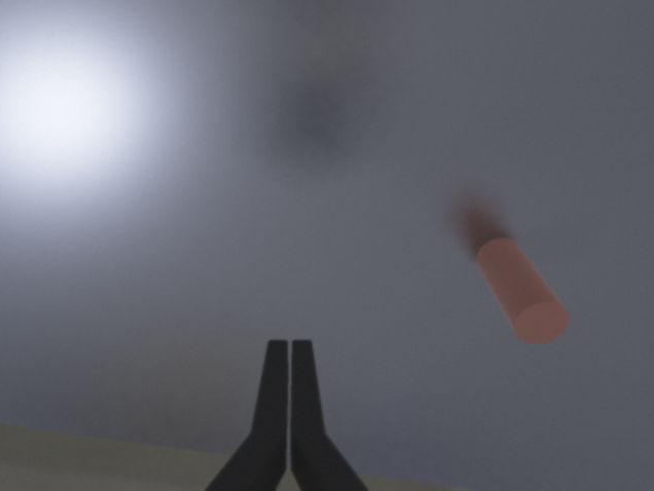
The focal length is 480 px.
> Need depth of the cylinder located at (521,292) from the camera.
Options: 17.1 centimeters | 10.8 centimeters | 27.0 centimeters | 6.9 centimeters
17.1 centimeters
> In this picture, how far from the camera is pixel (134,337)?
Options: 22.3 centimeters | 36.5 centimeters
22.3 centimeters
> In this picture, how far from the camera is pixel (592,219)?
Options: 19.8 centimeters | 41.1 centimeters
19.8 centimeters
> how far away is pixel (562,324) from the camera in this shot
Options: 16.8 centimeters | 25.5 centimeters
16.8 centimeters
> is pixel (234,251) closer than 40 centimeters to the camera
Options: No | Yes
Yes
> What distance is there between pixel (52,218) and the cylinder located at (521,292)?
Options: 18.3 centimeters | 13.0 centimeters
18.3 centimeters
